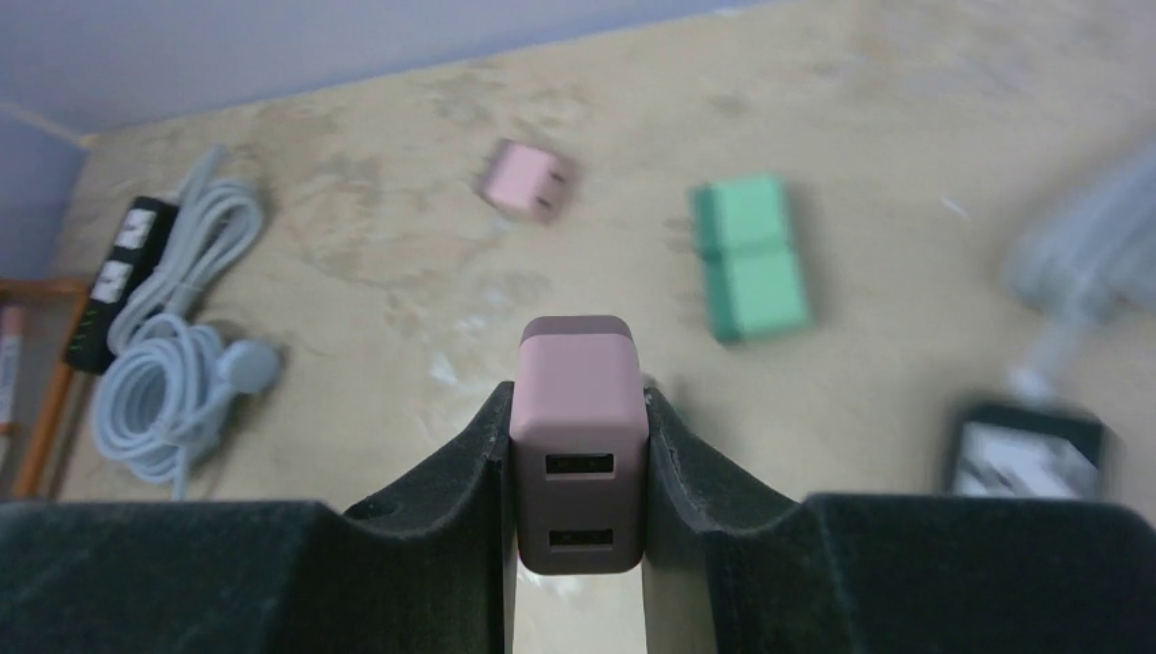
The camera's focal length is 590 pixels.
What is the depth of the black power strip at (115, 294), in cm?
48.9
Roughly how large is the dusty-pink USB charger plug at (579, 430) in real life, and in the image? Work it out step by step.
Actual size ≈ 5.5 cm
Edges: (579, 316), (579, 572)
Size in the image = 572 - 316 = 256 px
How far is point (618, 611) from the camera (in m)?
0.29
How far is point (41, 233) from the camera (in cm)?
63.3
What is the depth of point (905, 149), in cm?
29.9
